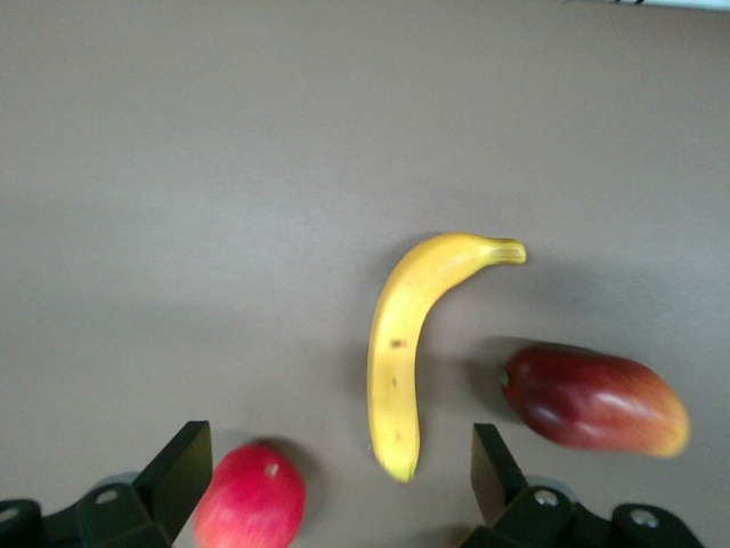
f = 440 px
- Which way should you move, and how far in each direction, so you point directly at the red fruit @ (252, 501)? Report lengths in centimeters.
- left 6.6 centimeters, down 9.5 centimeters
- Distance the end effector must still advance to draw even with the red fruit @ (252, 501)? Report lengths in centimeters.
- 11.7 centimeters
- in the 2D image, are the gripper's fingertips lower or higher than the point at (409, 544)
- higher
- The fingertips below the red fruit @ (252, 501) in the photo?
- no
